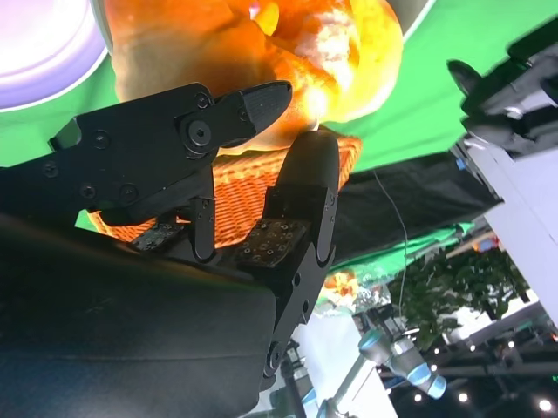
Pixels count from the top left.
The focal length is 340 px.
Q1. Camera distance of the spot at (466, 379)?
A1. 214.3 in.

Q2. hey which is further back, the spot at (407, 339) or the spot at (483, 314)
A2. The spot at (483, 314) sits farther back.

Q3. Please estimate how far the spot at (483, 314) lies from the spot at (407, 339).
A3. Somewhere around 140.4 in.

Q4. How far away from the viewer does the spot at (377, 215) sit?
A4. 39.8 in, roughly.

Q5. Compute the depth of the spot at (353, 307) in camera coordinates.
A5. Maybe 38.1 in.

Q6. What is the true 3D distance from the spot at (353, 307) to the spot at (377, 215)?
A6. Looks like 11.0 in.

